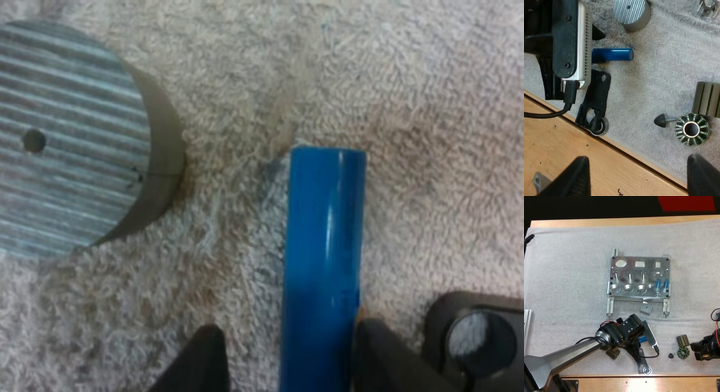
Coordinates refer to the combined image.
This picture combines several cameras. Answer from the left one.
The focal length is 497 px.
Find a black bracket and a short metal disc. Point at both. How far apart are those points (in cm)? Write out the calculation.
Black bracket: at (475, 343), depth ~ 12.2 cm
Short metal disc: at (69, 139), depth ~ 10.2 cm
Offset in the image plane ~ 10.2 cm
Depth offset = 12.2 - 10.2 = 2.0 cm
Total distance = sqrt(offset in the image plane**2 + depth offset**2) = sqrt(10.2**2 + 2.0**2) = 10.4 cm
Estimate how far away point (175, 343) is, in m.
0.132
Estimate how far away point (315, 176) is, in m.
0.113
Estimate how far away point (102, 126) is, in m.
0.102
